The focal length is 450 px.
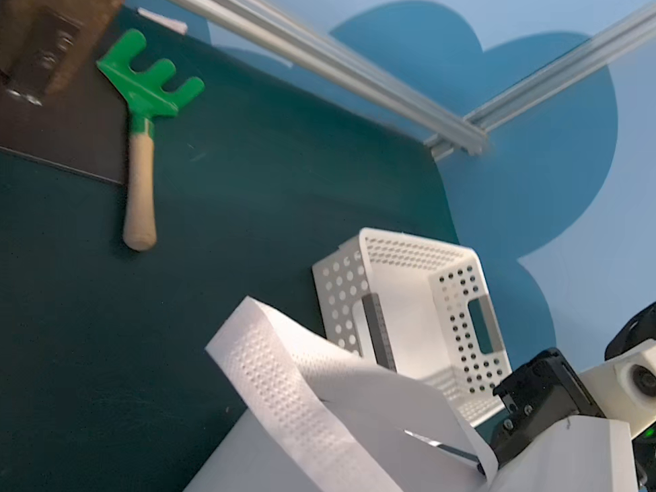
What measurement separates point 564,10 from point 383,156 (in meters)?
0.336

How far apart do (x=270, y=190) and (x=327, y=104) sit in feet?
0.617

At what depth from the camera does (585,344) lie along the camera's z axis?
754 mm

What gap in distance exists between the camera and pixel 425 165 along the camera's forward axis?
2.556ft

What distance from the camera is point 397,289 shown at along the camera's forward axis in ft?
1.949

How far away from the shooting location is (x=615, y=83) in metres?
0.728

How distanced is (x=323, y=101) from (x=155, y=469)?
0.444 metres

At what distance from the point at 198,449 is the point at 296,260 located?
0.635ft

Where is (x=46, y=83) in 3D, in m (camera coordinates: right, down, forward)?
(-0.181, -0.099, 0.318)

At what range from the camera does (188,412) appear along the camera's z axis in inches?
13.23

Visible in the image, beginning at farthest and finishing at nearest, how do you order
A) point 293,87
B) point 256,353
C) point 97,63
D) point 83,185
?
point 293,87 → point 97,63 → point 83,185 → point 256,353

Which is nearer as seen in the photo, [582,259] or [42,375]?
[42,375]

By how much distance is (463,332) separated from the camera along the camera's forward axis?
0.636 metres

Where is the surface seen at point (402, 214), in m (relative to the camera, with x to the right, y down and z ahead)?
(0.112, -0.042, 0.661)

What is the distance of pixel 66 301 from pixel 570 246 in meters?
0.760

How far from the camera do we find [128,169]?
0.362m

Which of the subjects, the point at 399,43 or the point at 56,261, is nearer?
the point at 56,261

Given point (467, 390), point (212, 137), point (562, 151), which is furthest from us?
point (562, 151)

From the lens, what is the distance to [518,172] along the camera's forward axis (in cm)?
83.0

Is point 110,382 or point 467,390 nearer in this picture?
point 110,382

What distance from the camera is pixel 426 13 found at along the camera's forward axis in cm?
58.3

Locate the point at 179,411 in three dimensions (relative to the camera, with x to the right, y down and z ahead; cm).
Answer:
(-10.4, 11.1, 33.2)

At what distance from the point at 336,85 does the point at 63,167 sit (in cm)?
35.9
